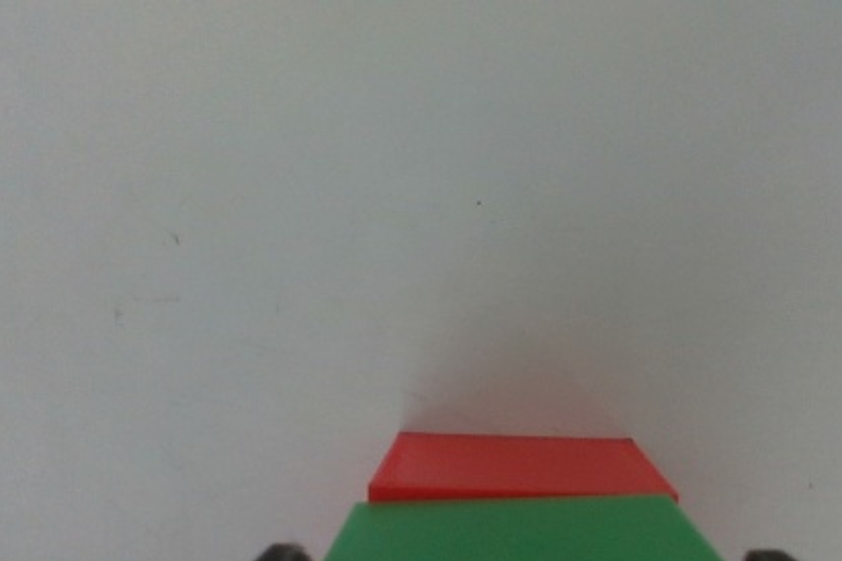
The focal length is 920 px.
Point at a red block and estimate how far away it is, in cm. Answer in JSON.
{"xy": [439, 467], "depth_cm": 17.3}
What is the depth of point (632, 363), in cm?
19.3
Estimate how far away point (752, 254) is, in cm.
19.0
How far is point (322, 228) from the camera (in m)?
0.192
